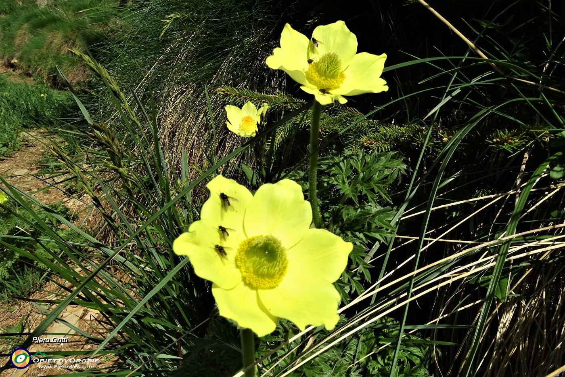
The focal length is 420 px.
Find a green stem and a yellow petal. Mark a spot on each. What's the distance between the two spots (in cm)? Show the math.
Green stem: at (314, 163), depth ~ 17.9 cm
Yellow petal: at (303, 301), depth ~ 13.7 cm
Difference in the image plane ~ 4.8 cm
Depth difference = 17.9 - 13.7 = 4.2 cm
Distance = sqrt(difference in the image plane**2 + depth difference**2) = sqrt(4.8**2 + 4.2**2) = 6.4 cm
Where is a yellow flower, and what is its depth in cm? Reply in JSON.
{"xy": [266, 257], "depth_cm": 13.8}
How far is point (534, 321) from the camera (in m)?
0.20
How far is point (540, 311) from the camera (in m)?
0.19
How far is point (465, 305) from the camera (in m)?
0.21
